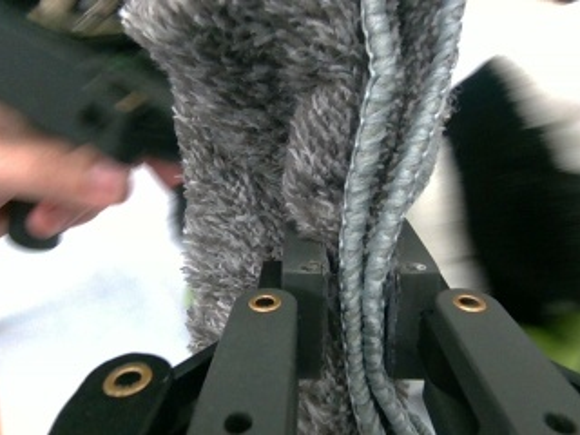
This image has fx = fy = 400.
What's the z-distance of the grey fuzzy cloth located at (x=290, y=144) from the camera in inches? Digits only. 3.4
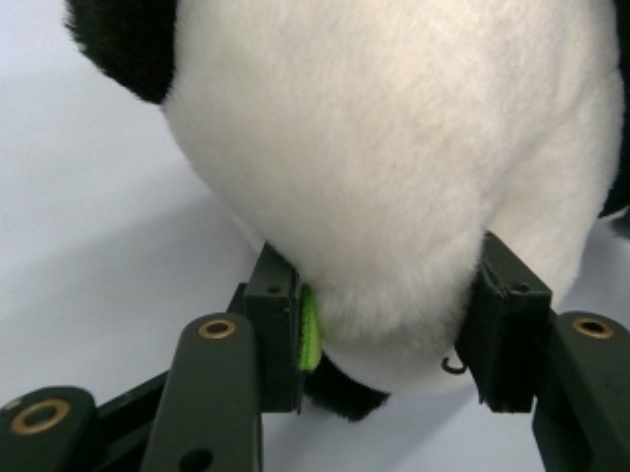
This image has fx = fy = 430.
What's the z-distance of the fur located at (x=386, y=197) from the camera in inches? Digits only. 3.5
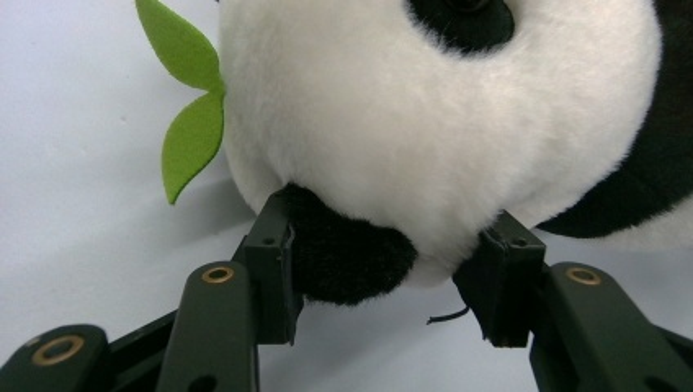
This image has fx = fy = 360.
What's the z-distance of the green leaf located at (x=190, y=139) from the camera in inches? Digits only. 3.8
